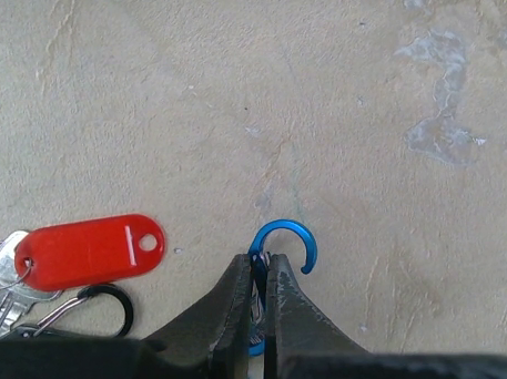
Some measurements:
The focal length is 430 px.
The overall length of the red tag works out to 49 millimeters.
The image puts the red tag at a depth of 149 millimeters.
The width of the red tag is 22 millimeters.
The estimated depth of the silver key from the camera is 146 millimeters.
